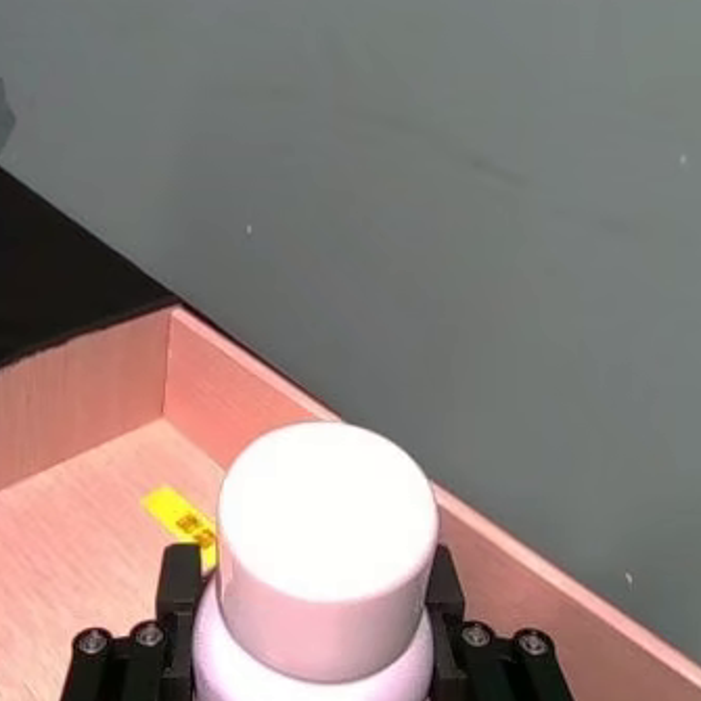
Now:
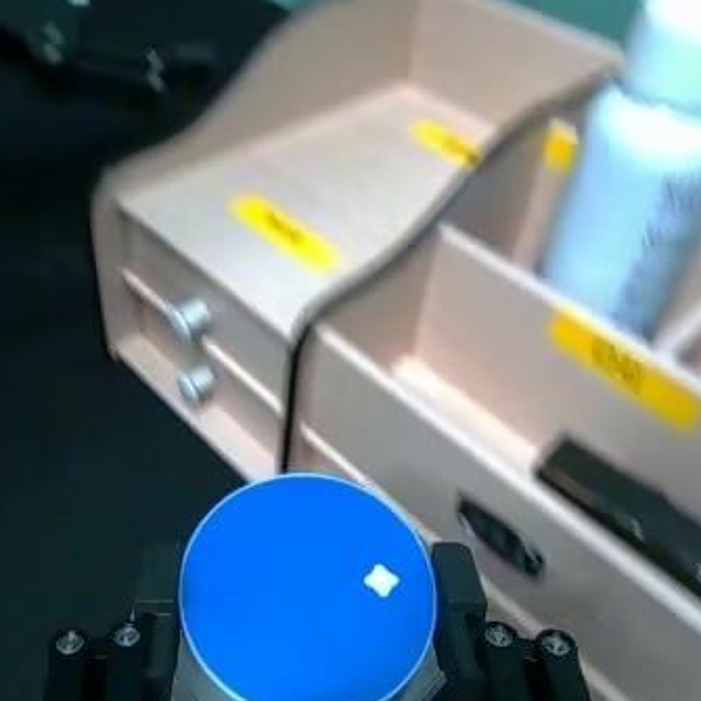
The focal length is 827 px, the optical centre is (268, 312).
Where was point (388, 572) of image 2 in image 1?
out of view
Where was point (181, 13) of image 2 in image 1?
[1, 256]
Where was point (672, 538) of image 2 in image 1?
out of view
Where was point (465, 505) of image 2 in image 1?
out of view
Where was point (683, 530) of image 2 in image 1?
out of view
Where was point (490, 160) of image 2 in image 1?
hidden
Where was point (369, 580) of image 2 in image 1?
out of view
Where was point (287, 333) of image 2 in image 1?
out of view
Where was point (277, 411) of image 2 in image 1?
out of view
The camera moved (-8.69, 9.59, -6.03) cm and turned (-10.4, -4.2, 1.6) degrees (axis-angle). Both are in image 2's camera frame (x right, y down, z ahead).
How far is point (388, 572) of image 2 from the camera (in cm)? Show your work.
Same point in image 1: out of view, so can't triangulate
Depth: about 15.5 cm
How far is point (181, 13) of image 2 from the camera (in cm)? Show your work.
Same point in image 1: (1, 256)
Lens distortion: small
Corrected for the turn = (1, 256) rotated by (10.4, 4.2, -1.6) degrees = (57, 111)
Parallax in x = 57 - 181 = -124 px
Pixels from centre = 57 - 268 = -211 px
Depth = (focal length * move right - pixels from centre * move ahead) / parallax = (827 * (-8.69) - (-211) * (-6.03)) / (-124) = (-7186.63 - 1272.33) / (-124) = -8458.96 / (-124) = 68.2 cm
